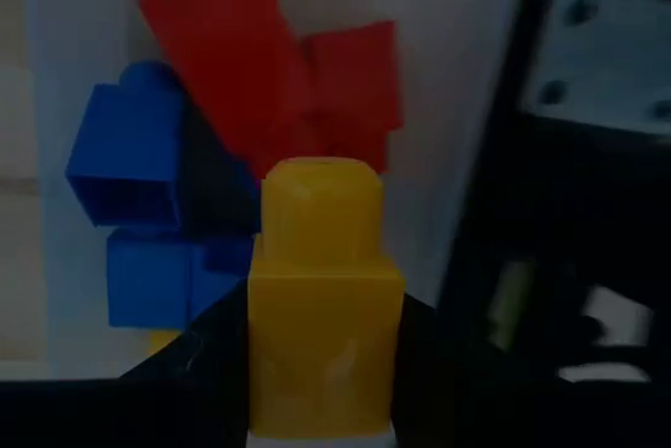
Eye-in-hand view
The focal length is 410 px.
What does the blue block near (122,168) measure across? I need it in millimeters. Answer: I'd put it at 31 millimeters.
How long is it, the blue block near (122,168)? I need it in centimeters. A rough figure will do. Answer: Looks like 6 centimeters.
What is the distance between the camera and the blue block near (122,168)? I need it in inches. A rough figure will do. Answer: The depth is 5 inches.
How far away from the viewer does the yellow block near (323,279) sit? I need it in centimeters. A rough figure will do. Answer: 8 centimeters.
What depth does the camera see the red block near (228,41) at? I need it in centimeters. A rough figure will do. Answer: Close to 12 centimeters.
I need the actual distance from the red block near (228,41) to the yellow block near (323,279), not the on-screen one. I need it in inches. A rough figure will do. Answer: ~3 inches
